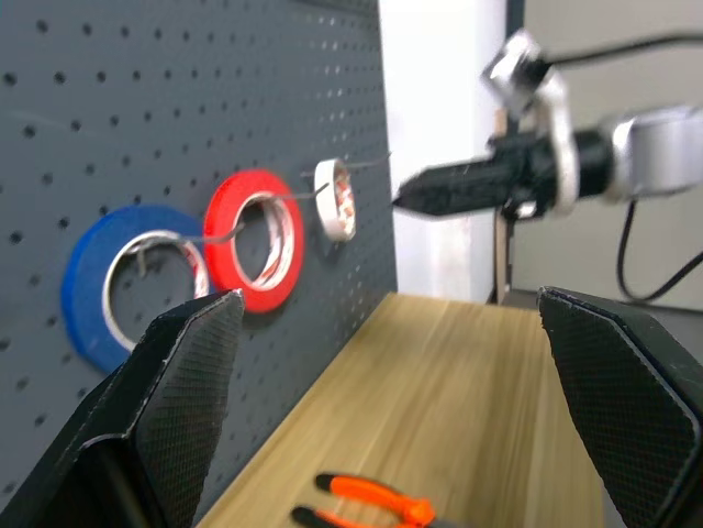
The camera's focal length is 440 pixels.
Q: Which is the closer of the two, point (582, 349) or point (371, 354)?
A: point (582, 349)
Q: Give me the depth of point (19, 98).
A: 0.210 m
Q: the depth at point (604, 190)?
A: 0.325 m
Q: Range to point (301, 509)?
A: 0.339 m
Q: Tell me the distance between the camera and point (73, 121).
A: 0.235 m
Q: Give the depth of point (345, 186) relative to the camera.
A: 0.453 m
